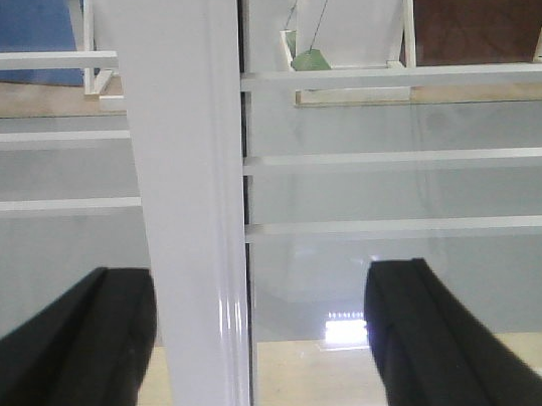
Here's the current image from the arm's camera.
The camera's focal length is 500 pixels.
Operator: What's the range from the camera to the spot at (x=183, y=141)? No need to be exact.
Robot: I'd say 354 millimetres.
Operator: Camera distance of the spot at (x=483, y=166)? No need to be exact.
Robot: Its depth is about 389 millimetres.
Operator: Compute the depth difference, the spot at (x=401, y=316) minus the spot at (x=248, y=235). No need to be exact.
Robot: I'd say -309 millimetres.
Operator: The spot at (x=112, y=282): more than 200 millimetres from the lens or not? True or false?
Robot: False.
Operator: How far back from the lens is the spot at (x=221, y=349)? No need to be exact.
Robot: It's about 478 millimetres away.
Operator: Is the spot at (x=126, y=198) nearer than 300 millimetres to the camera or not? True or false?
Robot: False.
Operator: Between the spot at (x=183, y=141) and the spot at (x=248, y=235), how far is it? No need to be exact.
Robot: Just about 98 millimetres.
